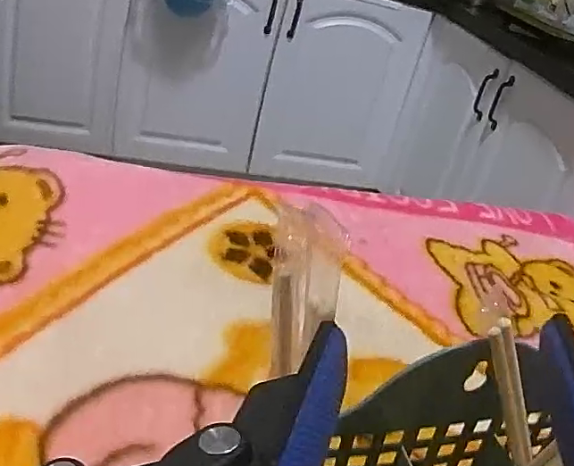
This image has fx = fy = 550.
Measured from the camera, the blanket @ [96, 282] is 43.0 cm away.
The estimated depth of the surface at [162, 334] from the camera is 39.9 cm.
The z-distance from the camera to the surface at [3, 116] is 141.3 cm.
